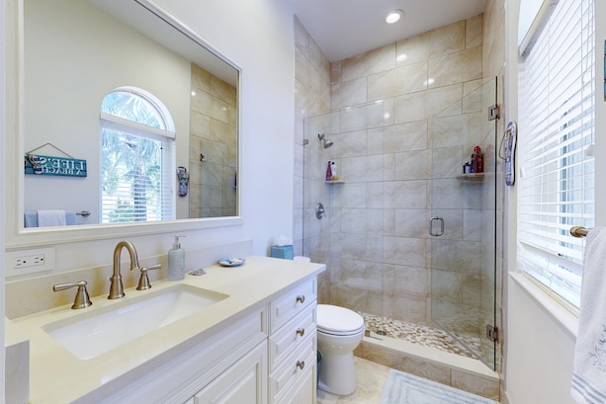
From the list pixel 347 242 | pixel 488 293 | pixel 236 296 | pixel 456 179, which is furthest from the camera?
pixel 347 242

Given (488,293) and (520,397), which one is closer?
(520,397)

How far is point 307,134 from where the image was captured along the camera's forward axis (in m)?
2.42

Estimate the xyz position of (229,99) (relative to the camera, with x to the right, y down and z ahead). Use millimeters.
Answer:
(-451, -638, 1596)

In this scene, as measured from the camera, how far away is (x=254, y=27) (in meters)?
1.77

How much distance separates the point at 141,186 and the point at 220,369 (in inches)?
32.8

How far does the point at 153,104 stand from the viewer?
4.00 feet

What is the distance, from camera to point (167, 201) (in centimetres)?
126

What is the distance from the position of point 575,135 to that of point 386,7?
183cm

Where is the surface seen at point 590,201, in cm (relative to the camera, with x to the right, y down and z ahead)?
(96, 0, 83)

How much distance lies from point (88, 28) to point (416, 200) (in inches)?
96.9

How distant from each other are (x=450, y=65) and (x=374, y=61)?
731mm

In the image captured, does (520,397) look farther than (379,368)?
No

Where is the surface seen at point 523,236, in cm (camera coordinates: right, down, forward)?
(119, 19, 135)

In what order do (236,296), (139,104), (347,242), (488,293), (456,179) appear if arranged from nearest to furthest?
1. (236,296)
2. (139,104)
3. (488,293)
4. (456,179)
5. (347,242)

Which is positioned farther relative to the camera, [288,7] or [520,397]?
[288,7]

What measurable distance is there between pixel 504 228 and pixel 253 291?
1.51m

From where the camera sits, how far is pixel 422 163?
2386 millimetres

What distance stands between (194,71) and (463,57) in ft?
7.47

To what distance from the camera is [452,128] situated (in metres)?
2.22

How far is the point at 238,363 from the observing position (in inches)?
34.6

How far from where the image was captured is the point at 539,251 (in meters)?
1.16

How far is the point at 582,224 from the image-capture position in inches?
34.9
